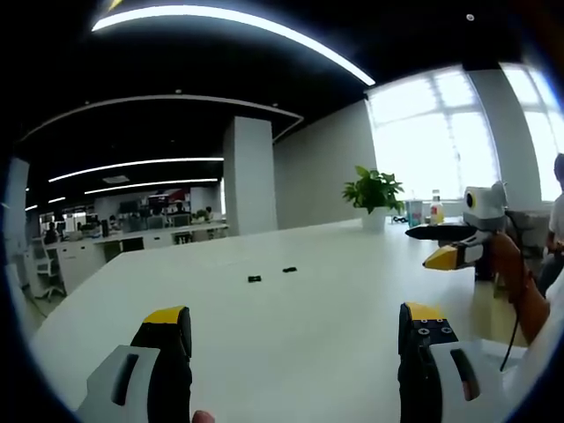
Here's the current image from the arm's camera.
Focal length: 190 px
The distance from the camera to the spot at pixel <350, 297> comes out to 0.28m.
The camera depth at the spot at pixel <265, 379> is 0.12m.
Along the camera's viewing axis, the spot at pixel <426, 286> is 0.25m out.
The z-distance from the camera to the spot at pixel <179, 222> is 3.09m.
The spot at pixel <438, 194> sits 0.68m from the camera.
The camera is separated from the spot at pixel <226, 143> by 2.63m.
